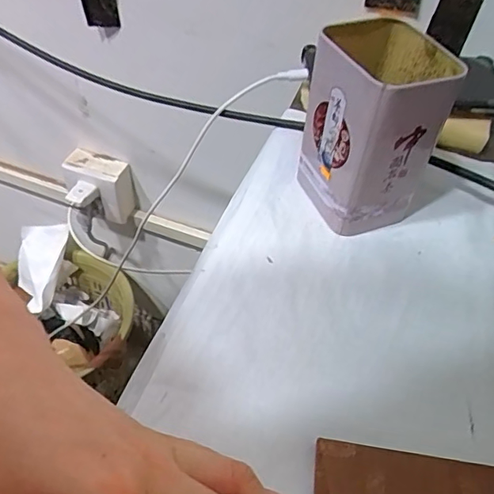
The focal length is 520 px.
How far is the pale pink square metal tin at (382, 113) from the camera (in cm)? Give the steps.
Edges: (373, 17), (373, 230)
Physical size ≈ 13.6 cm
Size in the image = 230 - 17 = 213 px
Distance from the camera = focal length · physical size / size in the image = 520 · 13.6 / 213 = 33.2 cm
